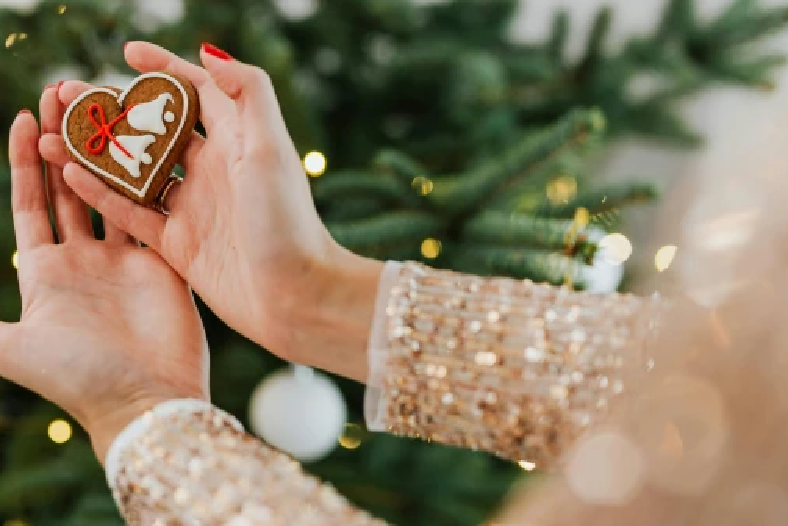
Relative to the camera, is the surface at 146,379 farther off than the surface at 663,431? Yes or no?
Answer:
Yes
The surface at 396,198 and the heart shaped gingerbread cookie at 133,132: distance (cm)? Roughly is fine. Say it as you would aloud.
Answer:
Twenty-one centimetres
Can you measure the surface at 146,379 to the surface at 471,110 (cm)? Roughly is fine. Say it as you would aloud.
Answer:
Forty-three centimetres
